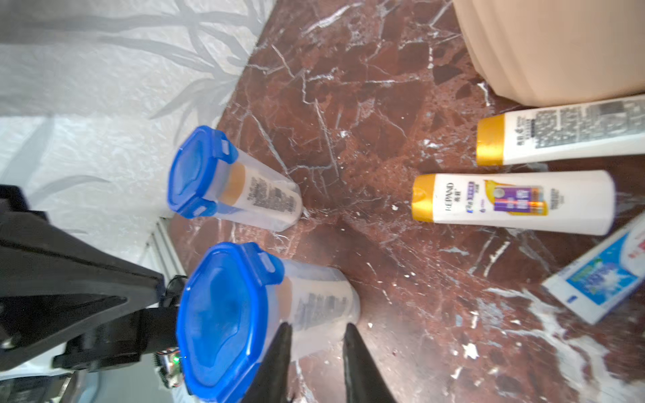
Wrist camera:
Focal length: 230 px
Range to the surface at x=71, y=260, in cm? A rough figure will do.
Somewhere near 12 centimetres.
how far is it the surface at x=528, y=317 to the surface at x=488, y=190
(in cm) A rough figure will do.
About 9 centimetres apart.
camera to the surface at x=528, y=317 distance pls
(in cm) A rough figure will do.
Roughly 17 centimetres.
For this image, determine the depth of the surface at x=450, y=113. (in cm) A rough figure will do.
The depth is 24 centimetres.
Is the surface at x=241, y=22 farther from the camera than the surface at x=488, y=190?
Yes
